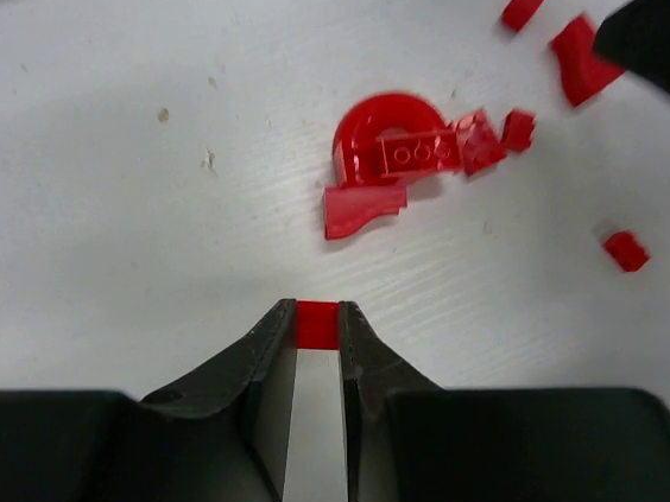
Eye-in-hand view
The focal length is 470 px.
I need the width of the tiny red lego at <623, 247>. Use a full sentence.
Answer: The real width of the tiny red lego at <623, 247> is roughly 1.2 cm.
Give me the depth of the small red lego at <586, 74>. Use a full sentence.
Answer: In camera coordinates, the small red lego at <586, 74> has a depth of 19.5 cm.
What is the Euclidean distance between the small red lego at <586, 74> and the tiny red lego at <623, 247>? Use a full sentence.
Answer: The distance of the small red lego at <586, 74> from the tiny red lego at <623, 247> is about 7.6 cm.
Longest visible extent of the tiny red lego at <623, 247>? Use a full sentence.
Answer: From one end to the other, the tiny red lego at <623, 247> is roughly 1.8 cm.
